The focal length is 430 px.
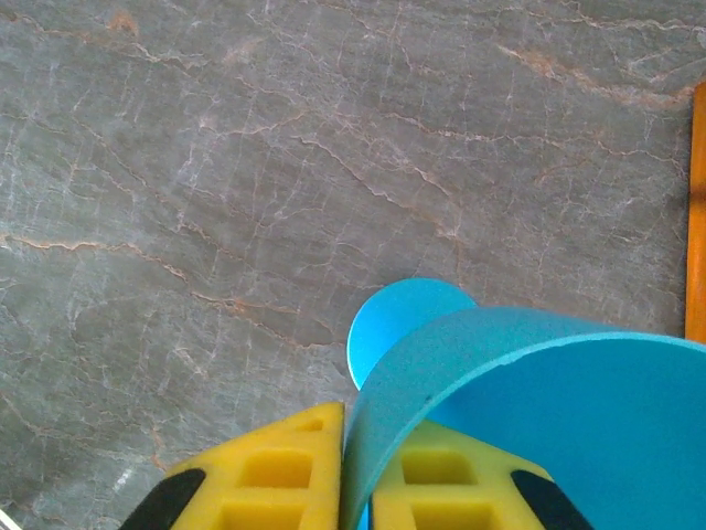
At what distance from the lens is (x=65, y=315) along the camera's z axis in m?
0.252

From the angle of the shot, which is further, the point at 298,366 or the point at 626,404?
the point at 298,366

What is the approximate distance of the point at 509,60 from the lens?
0.749ft

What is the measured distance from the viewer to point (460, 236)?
0.752 feet

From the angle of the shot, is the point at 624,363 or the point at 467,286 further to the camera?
the point at 467,286

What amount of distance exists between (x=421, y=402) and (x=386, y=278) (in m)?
0.169

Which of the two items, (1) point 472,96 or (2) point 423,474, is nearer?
(2) point 423,474

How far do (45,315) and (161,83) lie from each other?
15.3cm

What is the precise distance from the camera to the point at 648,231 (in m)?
0.219

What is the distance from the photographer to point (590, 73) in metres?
0.224

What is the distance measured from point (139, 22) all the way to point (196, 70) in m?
0.047

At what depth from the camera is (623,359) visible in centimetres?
9.6

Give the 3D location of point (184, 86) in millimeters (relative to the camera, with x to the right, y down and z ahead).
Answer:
(-100, -101, 247)

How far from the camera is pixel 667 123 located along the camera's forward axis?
0.719 ft

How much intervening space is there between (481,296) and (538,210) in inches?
2.13

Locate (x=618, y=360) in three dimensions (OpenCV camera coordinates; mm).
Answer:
(59, 23, 97)

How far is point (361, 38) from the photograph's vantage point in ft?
0.777
